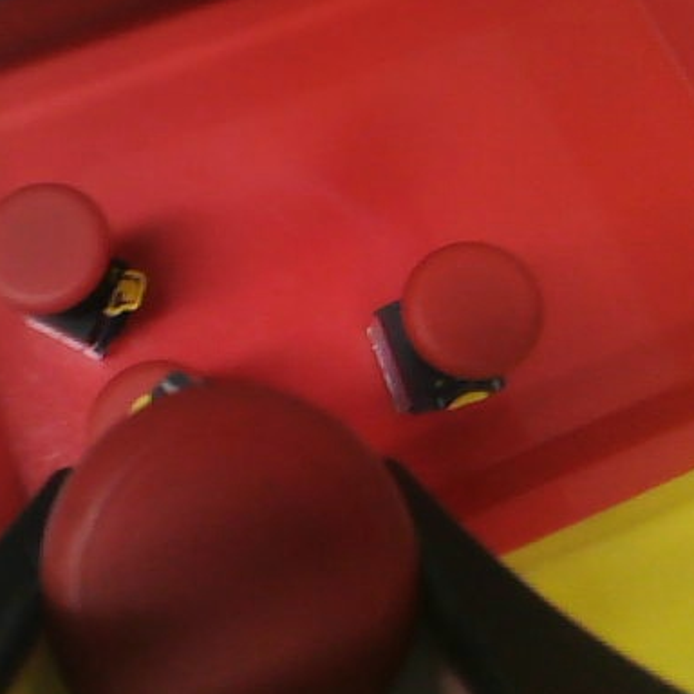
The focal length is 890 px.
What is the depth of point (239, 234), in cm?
32.7
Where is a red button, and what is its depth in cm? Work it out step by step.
Pixel: (232, 553)
Opposite edges: (42, 562), (416, 562)
Span in the image = 416 - 42 = 374 px
True span ≈ 3.6 cm
Depth = focal length × true span / span in the image = 890 × 3.6 / 374 = 8.6 cm
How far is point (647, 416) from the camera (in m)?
0.299
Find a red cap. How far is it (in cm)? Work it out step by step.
Pixel: (472, 302)
Opposite edges: (402, 310), (541, 310)
Span in the image = 541 - 402 = 139 px
True span ≈ 3.6 cm
Depth = focal length × true span / span in the image = 890 × 3.6 / 139 = 23.1 cm
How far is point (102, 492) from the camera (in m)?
0.085
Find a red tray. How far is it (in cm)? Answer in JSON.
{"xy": [553, 75], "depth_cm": 34.3}
